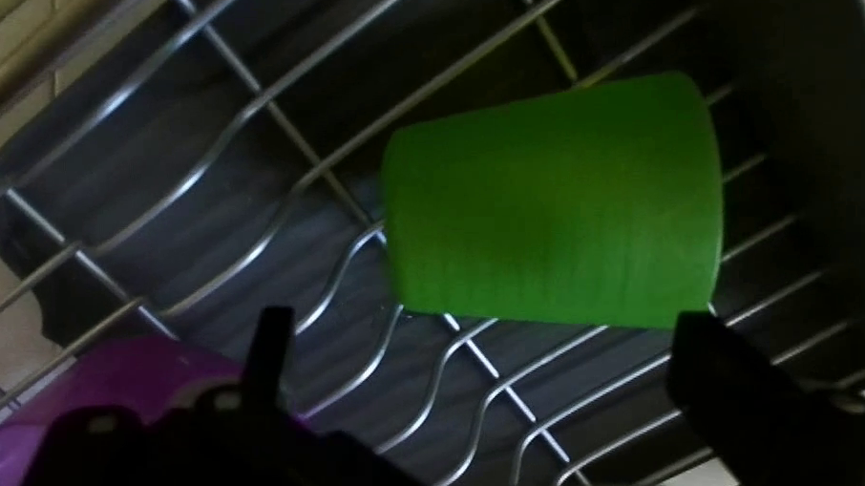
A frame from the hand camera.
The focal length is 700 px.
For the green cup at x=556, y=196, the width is 8.5 centimeters.
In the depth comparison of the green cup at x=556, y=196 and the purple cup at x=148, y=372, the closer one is the green cup.
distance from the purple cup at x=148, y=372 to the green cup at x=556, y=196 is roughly 13.8 centimeters
